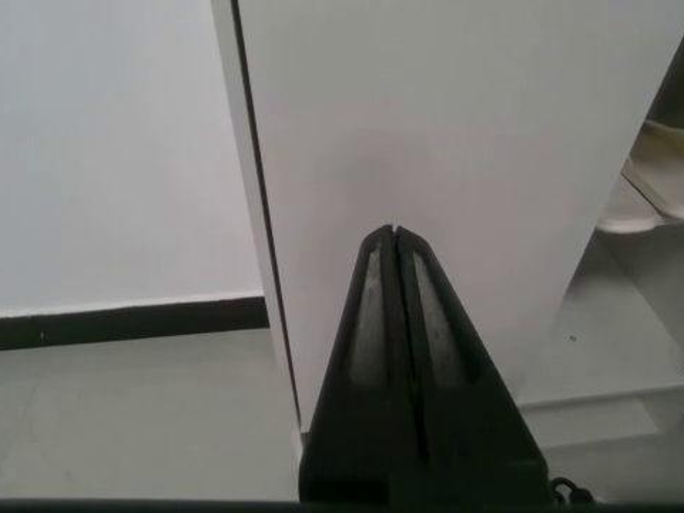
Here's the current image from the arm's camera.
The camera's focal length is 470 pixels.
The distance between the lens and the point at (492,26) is 23 cm.
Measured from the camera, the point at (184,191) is 60 cm away.
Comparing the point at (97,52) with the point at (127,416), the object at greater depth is the point at (127,416).
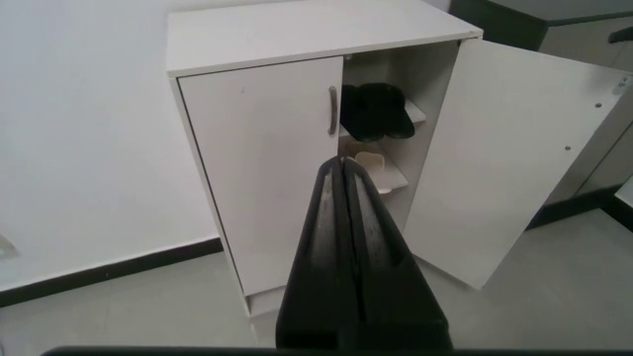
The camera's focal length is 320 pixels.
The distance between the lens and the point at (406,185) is 89 cm.
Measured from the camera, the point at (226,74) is 44 cm away.
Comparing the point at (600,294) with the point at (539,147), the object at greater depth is the point at (600,294).
